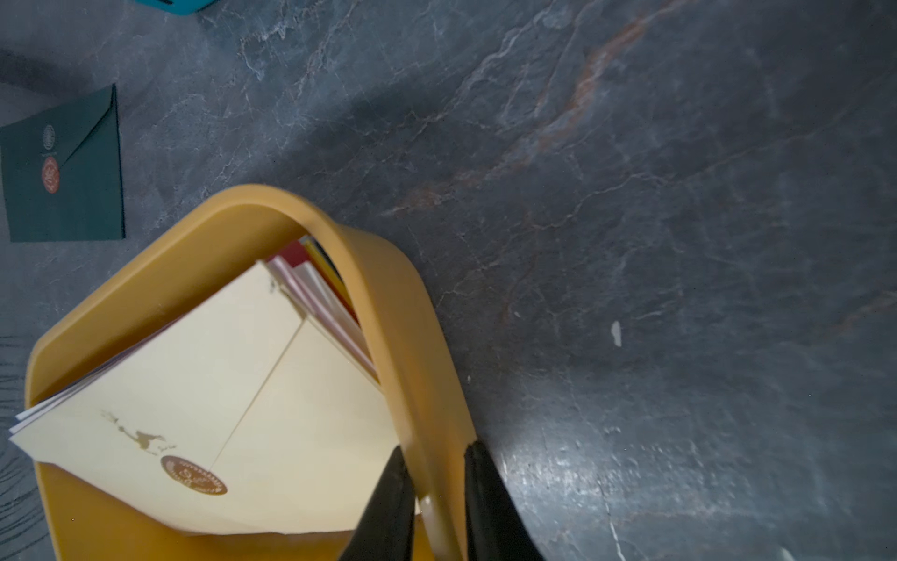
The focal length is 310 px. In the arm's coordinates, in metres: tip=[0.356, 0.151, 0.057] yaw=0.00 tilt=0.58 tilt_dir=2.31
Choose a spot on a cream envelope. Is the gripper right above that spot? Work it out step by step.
Cream envelope: pixel (235, 431)
Going straight down, the gripper lands at: (486, 397)
Offset right in the image ≈ -0.095 m
Offset up in the image ≈ -0.012 m
Image right, in the arm's axes = (cos(yaw), sin(yaw)) = (cos(0.00), sin(0.00)) = (1.000, 0.000)
Image up, in the arm's axes = (-sin(yaw), cos(yaw)) = (0.000, 1.000)
Move = offset right × image right + offset up × image up = -0.095 × (1.000, 0.000) + (-0.012) × (0.000, 1.000) = (-0.095, -0.012) m
Goal = tip + move = (0.356, 0.151) + (-0.095, -0.012) = (0.261, 0.139) m
Length of the move = √((-0.095)² + (-0.012)²) = 0.096 m
Lined up (within 0.02 m)? 0.096 ≥ 0.02, so no
